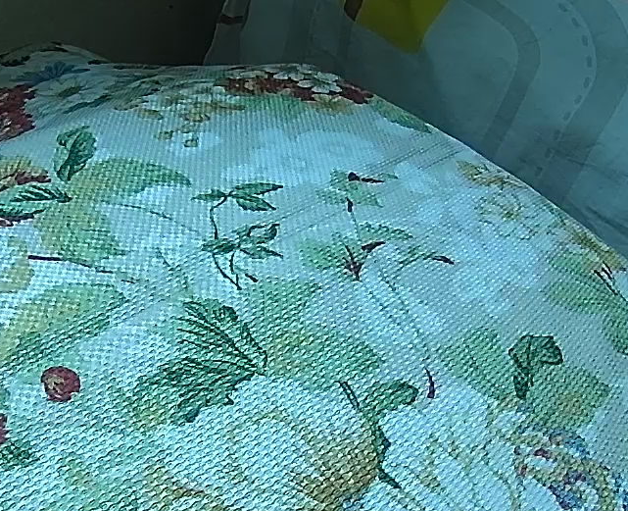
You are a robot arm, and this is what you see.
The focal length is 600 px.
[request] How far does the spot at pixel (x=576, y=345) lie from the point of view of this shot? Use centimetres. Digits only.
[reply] 17.8
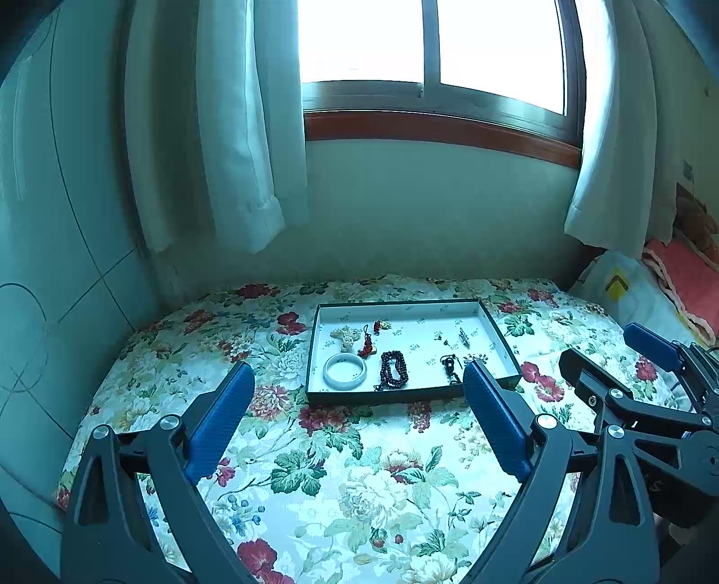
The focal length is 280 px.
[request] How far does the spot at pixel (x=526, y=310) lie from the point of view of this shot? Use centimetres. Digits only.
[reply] 57.3
